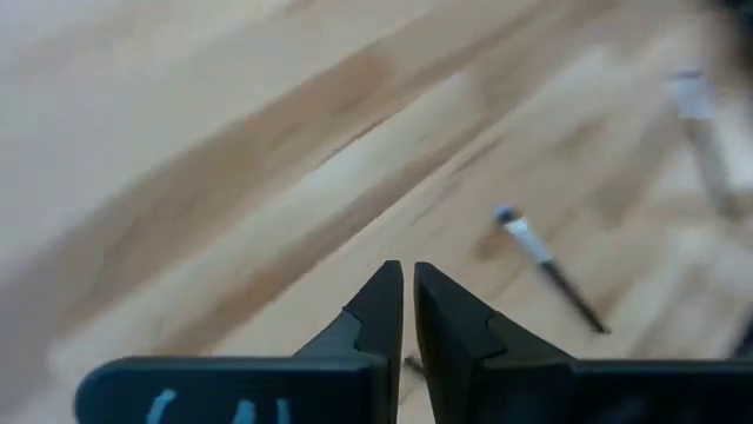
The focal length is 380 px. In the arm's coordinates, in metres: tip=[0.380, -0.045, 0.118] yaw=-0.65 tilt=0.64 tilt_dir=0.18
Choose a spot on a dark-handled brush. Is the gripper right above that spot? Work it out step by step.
Dark-handled brush: at (511, 219)
Where the gripper would land: (306, 269)
Offset right in the image ~ 0.144 m
Offset up in the image ~ 0.034 m
Image right, in the arm's axes = (cos(yaw), sin(yaw)) = (cos(-0.65), sin(-0.65)) = (0.796, -0.605)
Image up, in the arm's axes = (-sin(yaw), cos(yaw)) = (0.605, 0.796)
Move = offset right * image right + offset up * image up = 0.144 * (0.796, -0.605) + 0.034 * (0.605, 0.796) = (0.135, -0.060) m
Goal = tip + move = (0.380, -0.045) + (0.135, -0.060) = (0.515, -0.105) m
Distance to move = sqrt(0.135**2 + (-0.060)**2) = 0.148 m
Lined up (within 0.02 m)? 0.148 >= 0.02, so no
